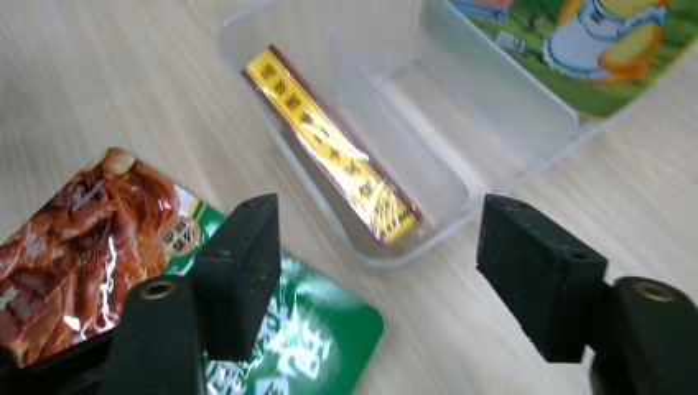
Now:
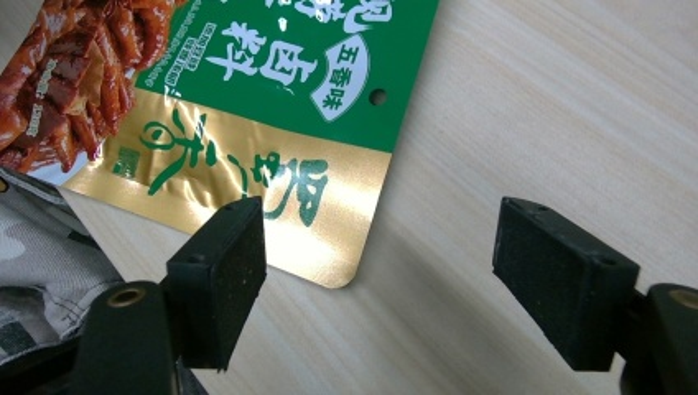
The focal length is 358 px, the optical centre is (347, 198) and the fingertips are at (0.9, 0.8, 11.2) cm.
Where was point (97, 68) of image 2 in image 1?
[51, 319]
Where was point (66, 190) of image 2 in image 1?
out of view
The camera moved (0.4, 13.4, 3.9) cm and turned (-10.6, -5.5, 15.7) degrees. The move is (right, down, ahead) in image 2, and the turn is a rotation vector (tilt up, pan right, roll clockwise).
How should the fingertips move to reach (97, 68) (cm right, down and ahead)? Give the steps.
Same point in image 1: (51, 319)
Lens distortion: small
Without the rotation = (51, 319) rotated by (10.6, 5.5, -15.7) degrees = (148, 305)
Parallax in y = 305 - 68 = 237 px
Pixels from centre = 305 - 198 = 107 px
Depth = (focal length × move down - pixels from centre × move ahead) / parallax = (358 × 13.4 - 107 × 3.9) / 237 = (4797.2 - 417.3) / 237 = 4379.9 / 237 = 18.5 cm
Right of the camera = (x - centre x) × depth / focal length = (97 - 347) × 18.5 / 358 = -12.9 cm
Down from the camera = (y - centre y) × depth / focal length = (68 - 198) × 18.5 / 358 = -6.7 cm
Offset = (right, down, depth) - fingertips = (-12.9, -6.7, 18.5) - (0.9, 0.8, 11.2) = (-13.8, -7.5, 7.3) cm
Would closing now pinch that exact spot? no
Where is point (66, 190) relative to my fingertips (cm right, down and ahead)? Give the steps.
Same point in image 1: out of view, so can't triangulate
Estimated depth ≈ 18.4 cm
Right of the camera ≈ -14.6 cm
Down from the camera ≈ -0.4 cm
Offset = (right, down, depth) - fingertips = (-14.6, -0.4, 18.4) - (0.9, 0.8, 11.2) = (-15.5, -1.2, 7.2) cm
Would closing now pinch that exact spot? no
